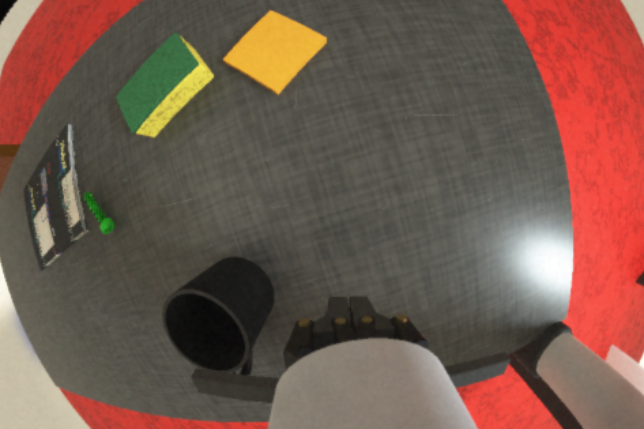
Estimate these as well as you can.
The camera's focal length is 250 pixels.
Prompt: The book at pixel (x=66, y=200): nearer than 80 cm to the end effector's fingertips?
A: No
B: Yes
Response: B

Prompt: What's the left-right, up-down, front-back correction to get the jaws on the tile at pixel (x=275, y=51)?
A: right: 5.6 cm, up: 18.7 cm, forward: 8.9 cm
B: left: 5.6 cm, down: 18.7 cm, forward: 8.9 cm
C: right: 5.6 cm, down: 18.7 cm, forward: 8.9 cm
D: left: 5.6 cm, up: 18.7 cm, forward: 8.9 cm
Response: D

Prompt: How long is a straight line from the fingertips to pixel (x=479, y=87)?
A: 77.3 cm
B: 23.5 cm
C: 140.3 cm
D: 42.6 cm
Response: B

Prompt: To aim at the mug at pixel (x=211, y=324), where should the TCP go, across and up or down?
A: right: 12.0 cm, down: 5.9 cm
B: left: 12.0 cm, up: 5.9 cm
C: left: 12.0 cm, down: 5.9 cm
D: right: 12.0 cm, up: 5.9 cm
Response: C

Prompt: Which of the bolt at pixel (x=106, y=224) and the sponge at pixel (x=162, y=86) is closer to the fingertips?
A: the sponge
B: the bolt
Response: A

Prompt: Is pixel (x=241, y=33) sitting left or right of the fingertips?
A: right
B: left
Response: B

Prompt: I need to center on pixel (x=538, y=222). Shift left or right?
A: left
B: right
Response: B

